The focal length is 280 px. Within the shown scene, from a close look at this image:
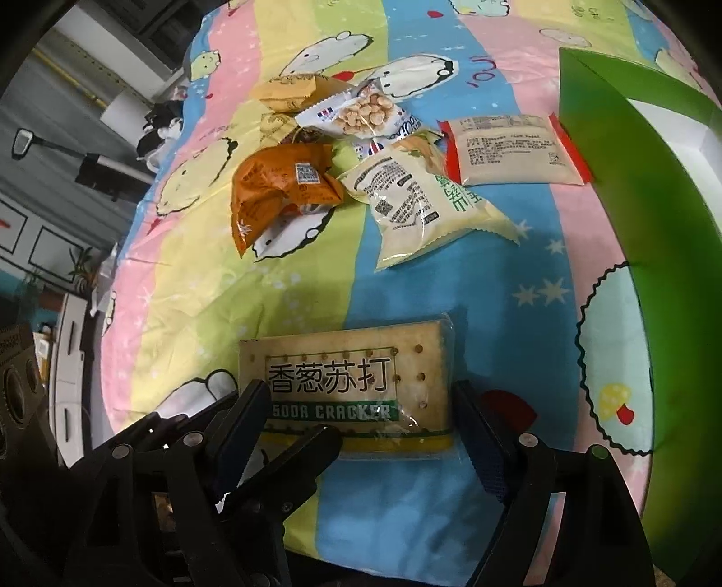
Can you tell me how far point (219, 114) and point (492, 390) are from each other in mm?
524

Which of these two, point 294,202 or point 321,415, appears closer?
point 321,415

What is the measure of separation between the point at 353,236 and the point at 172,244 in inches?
8.56

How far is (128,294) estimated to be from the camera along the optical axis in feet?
0.833

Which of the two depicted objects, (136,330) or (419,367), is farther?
(136,330)

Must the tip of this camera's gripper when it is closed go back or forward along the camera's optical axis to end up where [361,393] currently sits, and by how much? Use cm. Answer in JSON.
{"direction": "back", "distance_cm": 2.3}

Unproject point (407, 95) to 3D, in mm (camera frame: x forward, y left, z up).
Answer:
(192, -44, 190)

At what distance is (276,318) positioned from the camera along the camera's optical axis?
163 mm

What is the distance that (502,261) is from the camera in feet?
0.401

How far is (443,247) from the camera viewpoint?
13.7cm

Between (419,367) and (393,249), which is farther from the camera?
(393,249)

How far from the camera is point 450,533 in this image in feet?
0.296

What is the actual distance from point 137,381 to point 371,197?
10.69 inches

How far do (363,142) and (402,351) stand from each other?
13.8 centimetres

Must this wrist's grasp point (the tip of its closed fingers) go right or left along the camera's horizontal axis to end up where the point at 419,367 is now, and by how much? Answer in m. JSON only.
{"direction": "right", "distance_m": 0.022}

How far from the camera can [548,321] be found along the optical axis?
0.104 m

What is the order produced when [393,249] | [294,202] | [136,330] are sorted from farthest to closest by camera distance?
[136,330] → [294,202] → [393,249]

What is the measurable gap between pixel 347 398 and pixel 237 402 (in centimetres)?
4.3

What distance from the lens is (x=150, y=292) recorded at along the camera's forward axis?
24.0cm

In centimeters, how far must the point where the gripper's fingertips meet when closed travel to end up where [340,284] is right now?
5.7

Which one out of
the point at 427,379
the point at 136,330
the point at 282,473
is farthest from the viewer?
the point at 136,330

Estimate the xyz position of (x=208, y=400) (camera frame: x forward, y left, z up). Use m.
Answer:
(0.160, 0.101, -0.061)

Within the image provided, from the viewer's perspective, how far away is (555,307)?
0.342ft

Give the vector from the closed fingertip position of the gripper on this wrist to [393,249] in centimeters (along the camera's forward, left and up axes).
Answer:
(0.6, -1.6, 6.6)

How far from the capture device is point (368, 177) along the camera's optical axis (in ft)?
0.455

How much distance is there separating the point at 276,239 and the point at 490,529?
21.4 centimetres

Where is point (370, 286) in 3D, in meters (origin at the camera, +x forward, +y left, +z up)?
(0.147, -0.006, 0.012)
